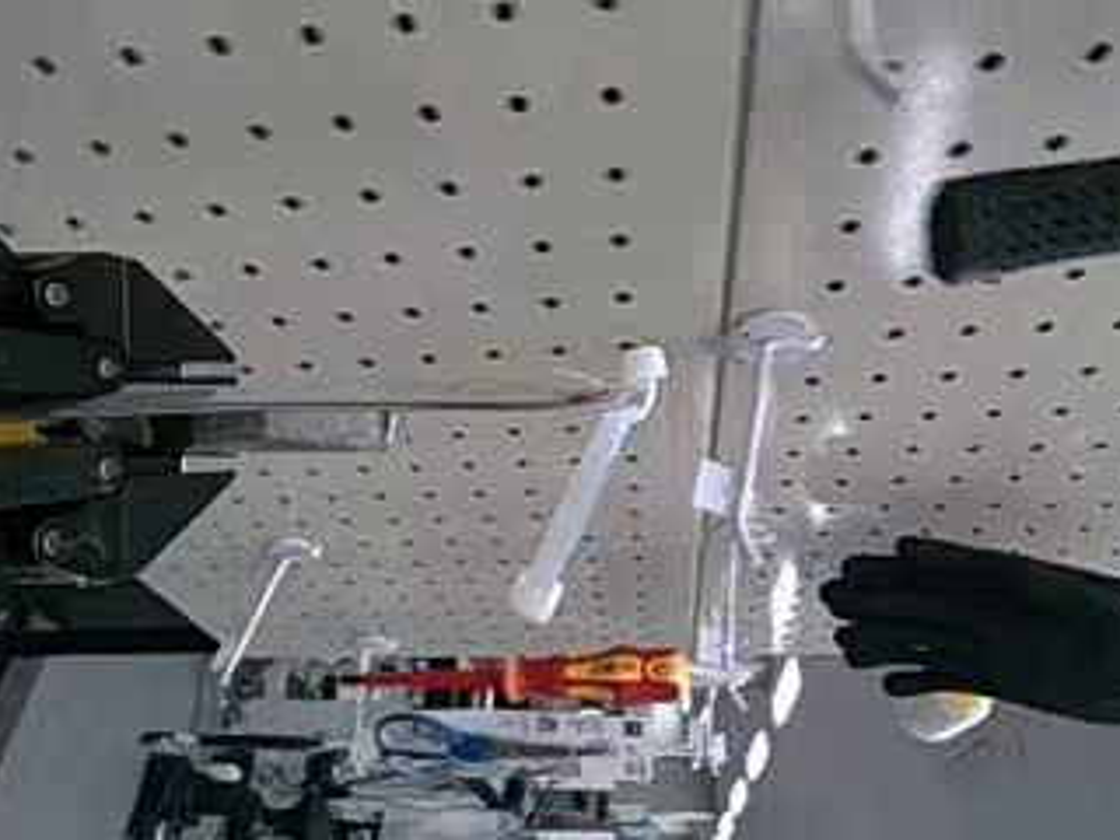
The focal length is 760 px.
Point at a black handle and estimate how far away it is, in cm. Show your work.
Pixel: (1111, 208)
Endpoints: (1099, 161), (1114, 250)
Span in pixels = sqrt((1114 - 1099)^2 + (250 - 161)^2) = 90 px
Physical span: about 2.0 cm
Depth = focal length * physical span / span in pixels = 760 * 2.0 / 90 = 16.9 cm
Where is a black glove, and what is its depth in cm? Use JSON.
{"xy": [1023, 631], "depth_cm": 37.3}
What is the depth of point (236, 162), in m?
0.260
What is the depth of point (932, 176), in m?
0.254
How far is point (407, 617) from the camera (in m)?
0.585
